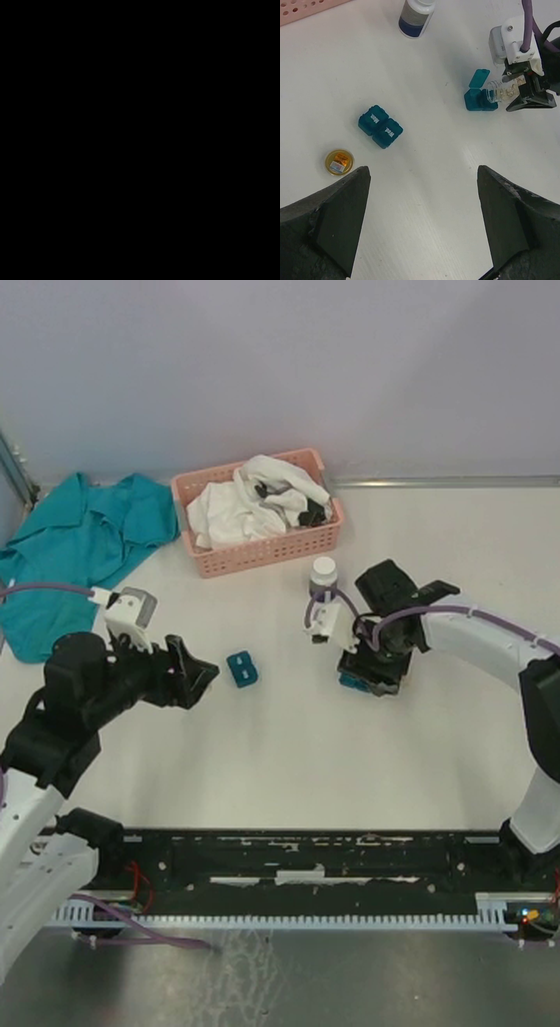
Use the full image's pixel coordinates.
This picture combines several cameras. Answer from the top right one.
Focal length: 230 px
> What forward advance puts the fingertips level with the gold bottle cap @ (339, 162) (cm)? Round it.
9
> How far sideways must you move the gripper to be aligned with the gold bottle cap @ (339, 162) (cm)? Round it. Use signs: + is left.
11
